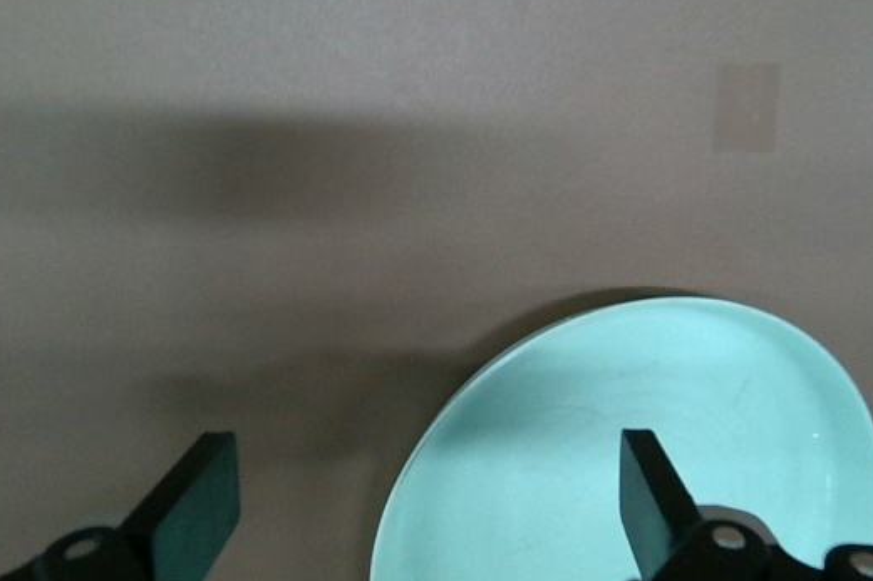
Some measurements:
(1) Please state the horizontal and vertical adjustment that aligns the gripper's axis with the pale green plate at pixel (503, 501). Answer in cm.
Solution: 2.2 centimeters to the right; 4.6 centimeters down
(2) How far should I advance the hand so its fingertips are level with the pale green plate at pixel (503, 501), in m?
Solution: 0.053 meters
